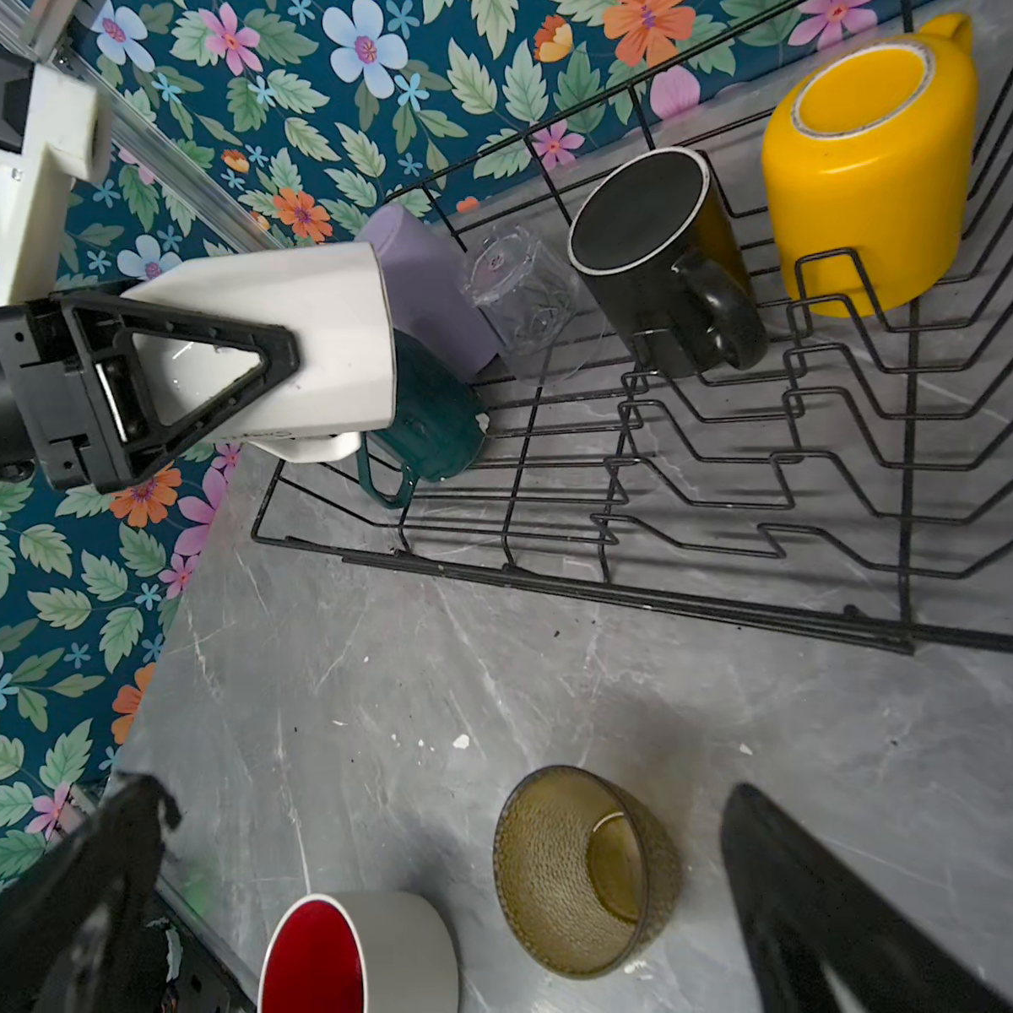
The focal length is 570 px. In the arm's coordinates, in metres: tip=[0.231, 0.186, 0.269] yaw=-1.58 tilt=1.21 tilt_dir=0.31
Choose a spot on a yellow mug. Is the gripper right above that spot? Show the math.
Yellow mug: pixel (870, 132)
Where the gripper would land: (789, 880)
Error right in the picture: about 0.142 m
Error up in the picture: about 0.239 m
Picture right, in the arm's axes = (cos(yaw), sin(yaw)) = (cos(-1.58), sin(-1.58)) = (-0.009, -1.000)
Picture up, in the arm's axes = (-sin(yaw), cos(yaw)) = (1.000, -0.009)
Move = error right * picture right + error up * picture up = 0.142 * (-0.009, -1.000) + 0.239 * (1.000, -0.009) = (0.238, -0.144) m
Goal = tip + move = (0.231, 0.186) + (0.238, -0.144) = (0.469, 0.042) m
Distance to move = sqrt(0.238^2 + (-0.144)^2) = 0.278 m
Lined up (within 0.02 m)? 0.278 >= 0.02, so no
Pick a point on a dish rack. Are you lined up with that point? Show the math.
Dish rack: pixel (898, 490)
Where the gripper would land: (789, 880)
Error right in the picture: about 0.104 m
Error up in the picture: about 0.151 m
Picture right, in the arm's axes = (cos(yaw), sin(yaw)) = (cos(-1.58), sin(-1.58)) = (-0.009, -1.000)
Picture up, in the arm's axes = (-sin(yaw), cos(yaw)) = (1.000, -0.009)
Move = error right * picture right + error up * picture up = 0.104 * (-0.009, -1.000) + 0.151 * (1.000, -0.009) = (0.150, -0.105) m
Goal = tip + move = (0.231, 0.186) + (0.150, -0.105) = (0.381, 0.081) m
Distance to move = sqrt(0.150^2 + (-0.105)^2) = 0.183 m
Lined up (within 0.02 m)? 0.183 >= 0.02, so no
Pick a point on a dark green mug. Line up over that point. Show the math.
Dark green mug: pixel (431, 437)
Where the gripper would land: (789, 880)
Error right in the picture: about -0.136 m
Error up in the picture: about 0.267 m
Picture right, in the arm's axes = (cos(yaw), sin(yaw)) = (cos(-1.58), sin(-1.58)) = (-0.009, -1.000)
Picture up, in the arm's axes = (-sin(yaw), cos(yaw)) = (1.000, -0.009)
Move = error right * picture right + error up * picture up = -0.136 * (-0.009, -1.000) + 0.267 * (1.000, -0.009) = (0.268, 0.134) m
Goal = tip + move = (0.231, 0.186) + (0.268, 0.134) = (0.499, 0.320) m
Distance to move = sqrt(0.268^2 + 0.134^2) = 0.300 m
Lined up before moving (within 0.02 m)? 0.300 >= 0.02, so no
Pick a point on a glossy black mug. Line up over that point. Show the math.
Glossy black mug: pixel (657, 258)
Where the gripper would land: (789, 880)
Error right in the picture: about 0.050 m, after correcting for the viewing angle (in raw pixels, the point is left of the landing spot)
Error up in the picture: about 0.244 m
Picture right, in the arm's axes = (cos(yaw), sin(yaw)) = (cos(-1.58), sin(-1.58)) = (-0.009, -1.000)
Picture up, in the arm's axes = (-sin(yaw), cos(yaw)) = (1.000, -0.009)
Move = error right * picture right + error up * picture up = 0.050 * (-0.009, -1.000) + 0.244 * (1.000, -0.009) = (0.244, -0.052) m
Goal = tip + move = (0.231, 0.186) + (0.244, -0.052) = (0.475, 0.134) m
Distance to move = sqrt(0.244^2 + (-0.052)^2) = 0.249 m
Lined up before moving (within 0.02 m)? 0.249 >= 0.02, so no
